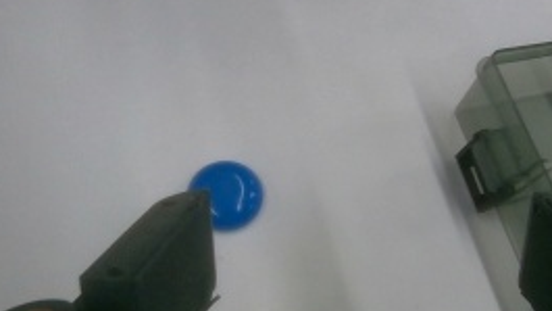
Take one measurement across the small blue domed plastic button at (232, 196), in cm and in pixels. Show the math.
Real size ≈ 2.8 cm
Endpoints: (211, 163), (247, 221)
Size in pixels = sqrt((247 - 211)^2 + (221 - 163)^2) = 68 px
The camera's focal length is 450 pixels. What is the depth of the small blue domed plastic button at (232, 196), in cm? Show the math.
Depth = focal length * real size / size in pixels = 450 * 2.8 / 68 = 18.5 cm
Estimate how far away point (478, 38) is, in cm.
23.0
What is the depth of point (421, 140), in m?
0.203
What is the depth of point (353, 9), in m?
0.225
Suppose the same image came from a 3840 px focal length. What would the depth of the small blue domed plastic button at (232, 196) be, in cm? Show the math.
Depth = focal length * real size / size in pixels = 3840 * 2.8 / 68 = 158.1 cm
